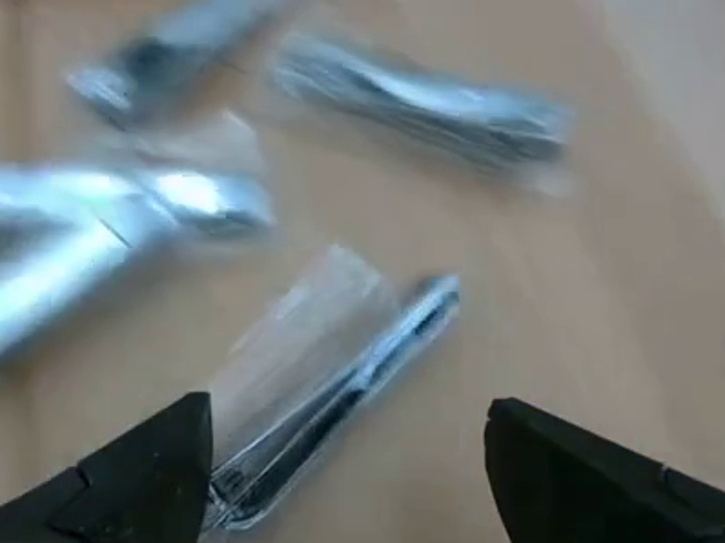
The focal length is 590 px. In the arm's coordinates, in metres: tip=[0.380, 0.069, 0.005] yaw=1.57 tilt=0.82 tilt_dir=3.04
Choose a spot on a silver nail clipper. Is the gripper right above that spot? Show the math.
Silver nail clipper: pixel (257, 476)
Going straight down, the gripper lands at: (337, 427)
Gap right in the picture ≈ -0.016 m
Gap up in the picture ≈ -0.010 m
Picture right, in the arm's axes = (cos(yaw), sin(yaw)) = (cos(1.57), sin(1.57)) = (0.001, 1.000)
Picture up, in the arm's axes = (-sin(yaw), cos(yaw)) = (-1.000, 0.001)
Move = gap right × picture right + gap up × picture up = -0.016 × (0.001, 1.000) + (-0.010) × (-1.000, 0.001) = (0.010, -0.016) m
New position = tip + move = (0.380, 0.069) + (0.010, -0.016) = (0.390, 0.053) m
Length of the move = √(0.010² + (-0.016)²) = 0.019 m
Lined up (within 0.02 m)? 0.019 < 0.02, so yes
